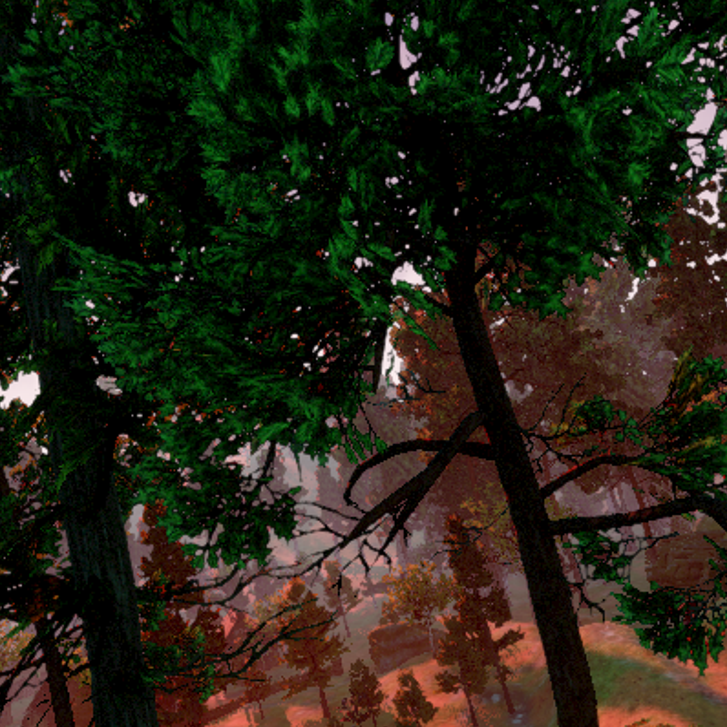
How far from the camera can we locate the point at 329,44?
134 inches

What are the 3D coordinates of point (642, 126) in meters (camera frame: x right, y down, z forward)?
(1.24, -1.03, 2.88)

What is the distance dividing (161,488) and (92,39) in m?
6.23

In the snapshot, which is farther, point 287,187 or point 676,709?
point 676,709

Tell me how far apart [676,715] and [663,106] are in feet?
123

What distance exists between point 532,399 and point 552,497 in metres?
12.3

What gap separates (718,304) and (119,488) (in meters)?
50.2

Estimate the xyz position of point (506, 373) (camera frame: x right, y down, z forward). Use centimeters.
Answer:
(1622, 180, 6883)

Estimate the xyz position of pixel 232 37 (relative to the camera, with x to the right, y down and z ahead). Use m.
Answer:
(-0.73, -1.73, 3.39)

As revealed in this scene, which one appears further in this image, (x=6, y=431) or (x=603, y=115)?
(x=6, y=431)

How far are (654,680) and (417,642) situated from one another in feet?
110

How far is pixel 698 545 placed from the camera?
53602mm

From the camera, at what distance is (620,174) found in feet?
10.7

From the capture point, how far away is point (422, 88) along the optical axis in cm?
356

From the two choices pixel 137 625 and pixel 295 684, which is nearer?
pixel 137 625

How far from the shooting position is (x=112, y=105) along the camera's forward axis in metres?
6.41

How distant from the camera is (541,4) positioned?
3.69 metres

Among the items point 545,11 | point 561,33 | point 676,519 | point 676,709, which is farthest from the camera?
point 676,519

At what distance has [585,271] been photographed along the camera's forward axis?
4.32m

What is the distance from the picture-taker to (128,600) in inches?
503

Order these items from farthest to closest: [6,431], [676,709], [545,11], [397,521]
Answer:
[676,709]
[6,431]
[397,521]
[545,11]

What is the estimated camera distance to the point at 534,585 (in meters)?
6.63

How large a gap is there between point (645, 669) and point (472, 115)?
4098cm
